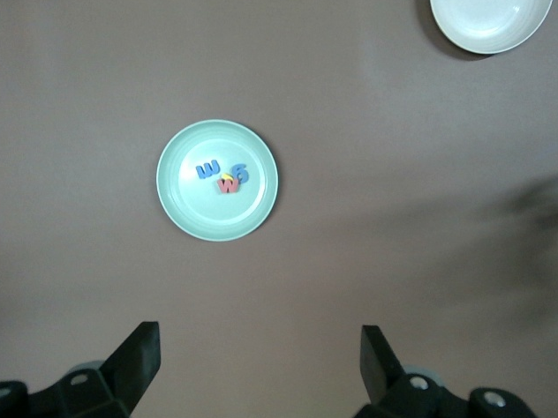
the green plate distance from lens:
58.6 cm
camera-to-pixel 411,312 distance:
62.8 cm
